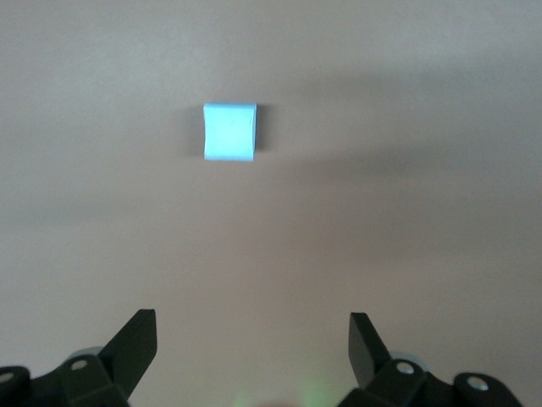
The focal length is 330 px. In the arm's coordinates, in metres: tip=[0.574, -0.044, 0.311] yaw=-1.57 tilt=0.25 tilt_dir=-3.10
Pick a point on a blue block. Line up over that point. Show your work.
Blue block: at (230, 123)
Going straight down, the gripper lands at: (262, 176)
Offset right in the picture ≈ -0.035 m
Offset up in the picture ≈ 0.078 m
Picture right, in the arm's axes = (cos(yaw), sin(yaw)) = (cos(-1.57), sin(-1.57)) = (0.001, -1.000)
Picture up, in the arm's axes = (-sin(yaw), cos(yaw)) = (1.000, 0.001)
Move = offset right × picture right + offset up × picture up = -0.035 × (0.001, -1.000) + 0.078 × (1.000, 0.001) = (0.078, 0.035) m
Goal = tip + move = (0.574, -0.044) + (0.078, 0.035) = (0.652, -0.009) m
Distance to move = √(0.078² + 0.035²) = 0.085 m
Lined up to begin with (within 0.02 m)? 0.085 ≥ 0.02, so no
